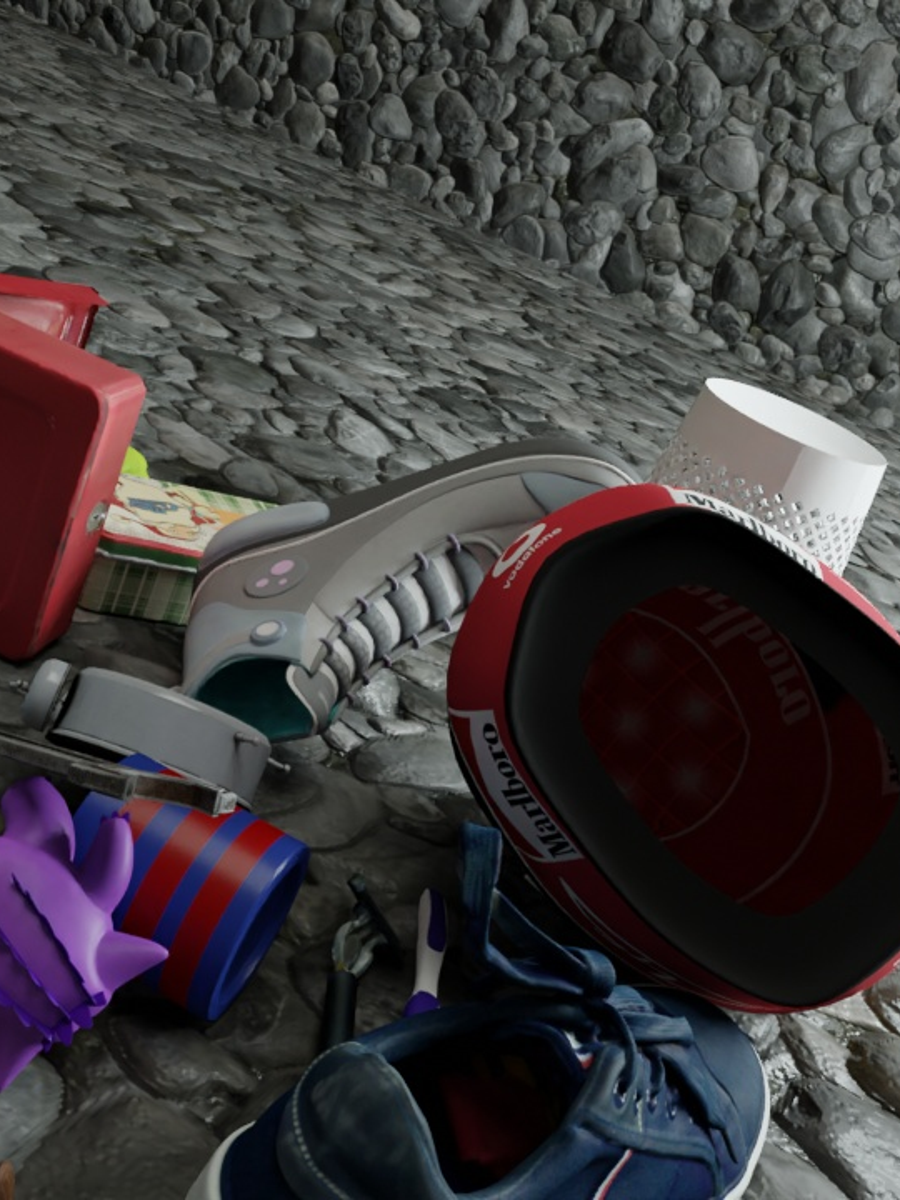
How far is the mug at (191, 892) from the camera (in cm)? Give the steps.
Opposite edges: (78, 849), (309, 851)
Real size across the line of sight ≈ 9.1 cm
Size in the image = √((309 − 78)² + (851 − 849)²) = 231 px
Focal length ≈ 1530 px
Distance = focal length × real size ÷ size in the image = 1530 × 9.1 ÷ 231 = 60.3 cm
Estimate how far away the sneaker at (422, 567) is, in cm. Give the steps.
Opposite edges: (211, 707), (565, 439)
Real size across the line of sight ≈ 22.5 cm
Size in the image = √((565 − 211)² + (707 − 439)²) = 444 px
Distance = focal length × real size ÷ size in the image = 1530 × 22.5 ÷ 444 = 77.5 cm
